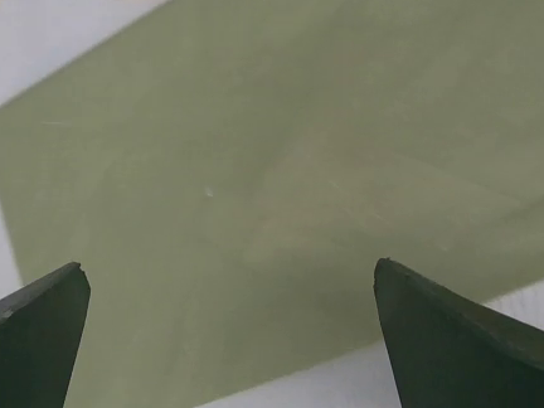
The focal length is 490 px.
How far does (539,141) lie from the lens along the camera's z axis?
278 millimetres

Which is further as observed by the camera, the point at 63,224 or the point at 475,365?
the point at 63,224

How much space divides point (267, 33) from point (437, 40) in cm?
10.5

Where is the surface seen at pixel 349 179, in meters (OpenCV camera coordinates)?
(0.046, -0.015, 0.300)

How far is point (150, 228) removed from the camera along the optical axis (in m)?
0.329

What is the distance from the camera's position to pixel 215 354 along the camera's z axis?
1.008ft

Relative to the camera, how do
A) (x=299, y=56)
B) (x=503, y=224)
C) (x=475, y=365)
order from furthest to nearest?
(x=299, y=56) → (x=503, y=224) → (x=475, y=365)

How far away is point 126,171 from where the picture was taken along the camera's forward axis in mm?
338

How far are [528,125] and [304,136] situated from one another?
4.89 inches

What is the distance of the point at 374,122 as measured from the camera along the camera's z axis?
0.301 metres

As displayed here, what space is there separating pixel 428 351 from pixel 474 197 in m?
0.190

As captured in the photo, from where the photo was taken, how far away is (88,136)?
13.78 inches

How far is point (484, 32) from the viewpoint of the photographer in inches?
11.49

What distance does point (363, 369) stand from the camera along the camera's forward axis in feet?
0.936

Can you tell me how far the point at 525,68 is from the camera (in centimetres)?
28.4

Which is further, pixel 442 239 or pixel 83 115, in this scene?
pixel 83 115

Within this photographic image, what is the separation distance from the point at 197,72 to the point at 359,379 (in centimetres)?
22.2

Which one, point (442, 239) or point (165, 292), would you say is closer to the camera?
point (442, 239)

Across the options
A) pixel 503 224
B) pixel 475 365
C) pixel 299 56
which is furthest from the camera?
pixel 299 56

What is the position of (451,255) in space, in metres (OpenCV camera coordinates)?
(0.100, 0.029, 0.281)

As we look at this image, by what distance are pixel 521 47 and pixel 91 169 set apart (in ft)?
0.930

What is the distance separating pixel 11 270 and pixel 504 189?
1.102ft

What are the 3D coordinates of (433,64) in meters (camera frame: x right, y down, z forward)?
(0.094, -0.081, 0.296)
